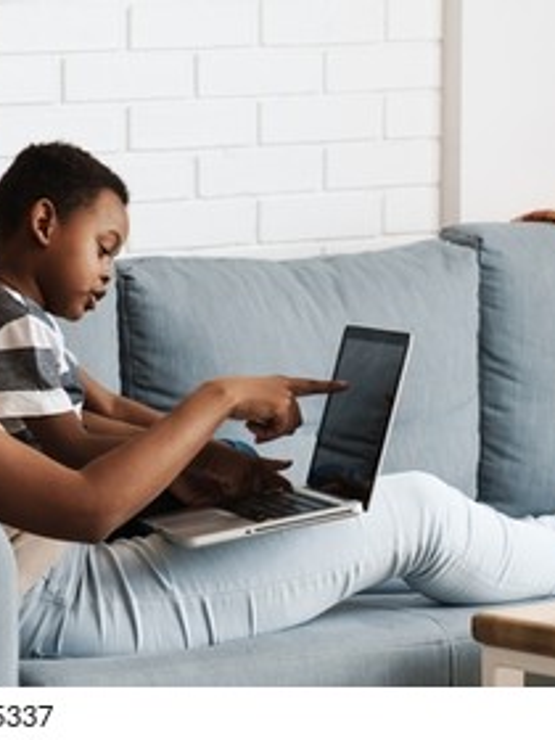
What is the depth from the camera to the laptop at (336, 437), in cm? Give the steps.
Edges: (187, 548), (410, 333)
Actual size across the view ≈ 33.8 cm
Apparent size = sqrt((410 - 187)^2 + (548 - 333)^2) = 310 px
Focal length ≈ 2870 px
Distance from the camera = focal length * actual size / apparent size = 2870 * 33.8 / 310 = 312.9 cm
